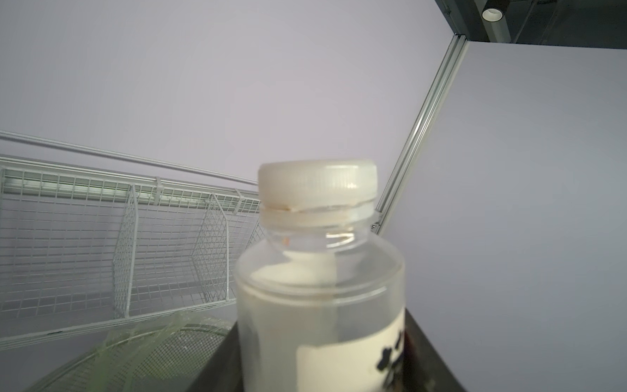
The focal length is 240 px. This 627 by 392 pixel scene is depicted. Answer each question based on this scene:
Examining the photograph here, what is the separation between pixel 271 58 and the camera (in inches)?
15.61

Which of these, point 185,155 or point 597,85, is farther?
point 597,85

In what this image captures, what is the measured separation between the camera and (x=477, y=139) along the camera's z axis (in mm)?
617

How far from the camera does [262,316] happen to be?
65 millimetres

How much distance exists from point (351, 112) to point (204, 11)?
335 mm

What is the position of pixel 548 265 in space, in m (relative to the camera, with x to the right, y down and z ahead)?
(0.505, 0.139, 0.501)

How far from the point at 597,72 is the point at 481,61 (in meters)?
0.231

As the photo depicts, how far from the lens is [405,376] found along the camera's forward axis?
7.6 cm

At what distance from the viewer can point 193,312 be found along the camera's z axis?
1.003ft

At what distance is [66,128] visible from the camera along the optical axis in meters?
0.294

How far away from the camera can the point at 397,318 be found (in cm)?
6.9

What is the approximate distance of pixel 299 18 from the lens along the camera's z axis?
0.396 metres

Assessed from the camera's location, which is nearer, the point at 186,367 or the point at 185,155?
the point at 186,367

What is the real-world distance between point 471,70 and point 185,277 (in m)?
0.857

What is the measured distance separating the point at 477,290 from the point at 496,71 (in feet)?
1.742

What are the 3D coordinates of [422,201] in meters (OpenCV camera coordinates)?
(0.326, 0.014, 0.703)

